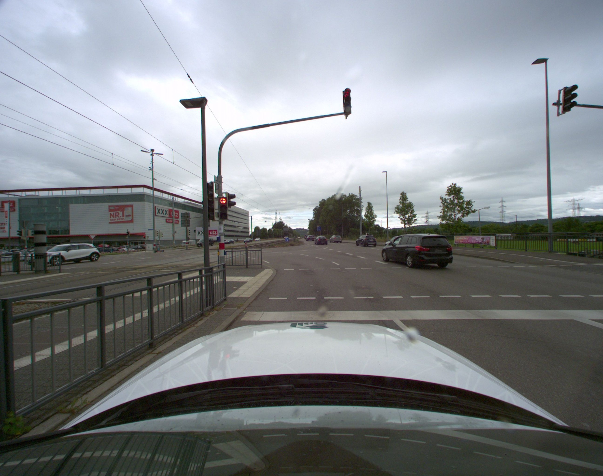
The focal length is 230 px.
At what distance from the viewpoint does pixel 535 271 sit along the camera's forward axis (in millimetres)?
9170

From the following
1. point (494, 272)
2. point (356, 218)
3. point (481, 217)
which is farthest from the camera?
point (356, 218)

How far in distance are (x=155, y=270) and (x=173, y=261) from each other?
15.0 ft

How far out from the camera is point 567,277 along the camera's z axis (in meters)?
7.80

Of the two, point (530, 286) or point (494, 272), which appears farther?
point (494, 272)

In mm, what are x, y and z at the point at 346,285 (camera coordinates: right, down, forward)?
(1286, 1524, 7172)

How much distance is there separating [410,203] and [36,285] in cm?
3824

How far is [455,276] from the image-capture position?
8.31 metres

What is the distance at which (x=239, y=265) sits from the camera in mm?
11518

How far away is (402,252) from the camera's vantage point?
11289 millimetres

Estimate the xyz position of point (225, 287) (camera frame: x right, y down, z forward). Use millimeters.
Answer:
(-1966, 1239, 5529)

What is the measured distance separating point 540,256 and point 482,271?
740 centimetres

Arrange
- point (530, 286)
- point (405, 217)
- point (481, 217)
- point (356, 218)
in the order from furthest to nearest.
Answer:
1. point (356, 218)
2. point (405, 217)
3. point (481, 217)
4. point (530, 286)

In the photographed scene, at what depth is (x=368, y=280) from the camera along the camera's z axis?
783 cm

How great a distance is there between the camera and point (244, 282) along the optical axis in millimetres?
7575

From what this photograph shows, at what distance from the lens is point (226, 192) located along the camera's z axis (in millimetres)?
8275

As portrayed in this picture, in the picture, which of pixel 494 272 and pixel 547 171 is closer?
pixel 494 272

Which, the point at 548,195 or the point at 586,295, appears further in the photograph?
the point at 548,195

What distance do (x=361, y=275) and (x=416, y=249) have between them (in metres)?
3.22

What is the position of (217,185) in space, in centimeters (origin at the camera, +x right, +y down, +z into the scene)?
(-328, -189, 843)

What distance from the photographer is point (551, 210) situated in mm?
14248

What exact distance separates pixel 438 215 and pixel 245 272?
24.6 metres

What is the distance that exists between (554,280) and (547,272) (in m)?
2.13
